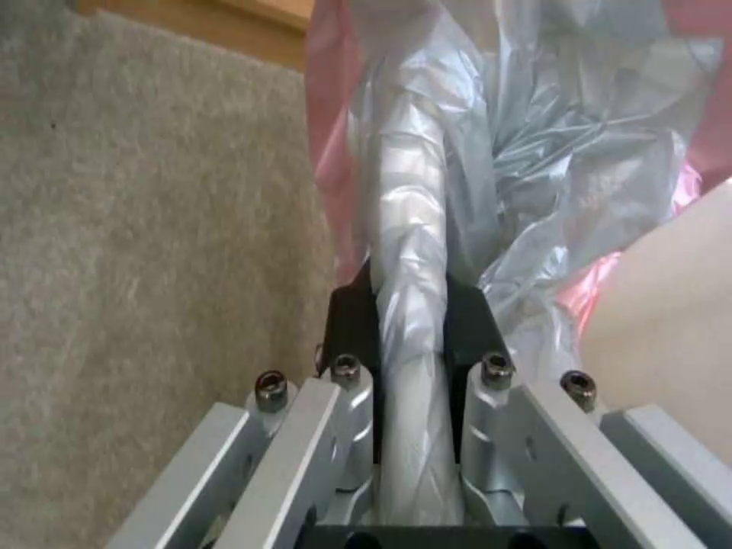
Prompt: Which is more close to camera, the point at (67, 348) or the point at (117, 78)?
Response: It looks like the point at (67, 348) is nearer.

Prompt: Please report the distance between the lens and the point at (53, 153). I need it in inches.
Response: Maybe 13.3 in.

Prompt: Along the viewing direction, how far away is the point at (538, 157) in inches?
Response: The depth is 5.8 in.

Prompt: hey which is further back, the point at (255, 140) or the point at (25, 197)
Response: The point at (255, 140) is deeper.

Prompt: how far away is the point at (258, 135) from the camera in this shot
I need it in inches.
Response: It's about 16.5 in away.

Prompt: What's the 3D distance the point at (53, 153) to the point at (67, 348) in inches?
Response: Straight line: 5.5 in.

